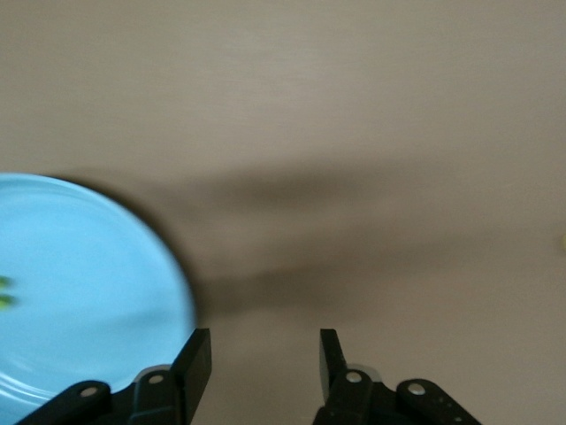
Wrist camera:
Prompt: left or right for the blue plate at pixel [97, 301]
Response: Confirmed: left.

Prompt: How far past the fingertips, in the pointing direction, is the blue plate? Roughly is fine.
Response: 8 cm more.

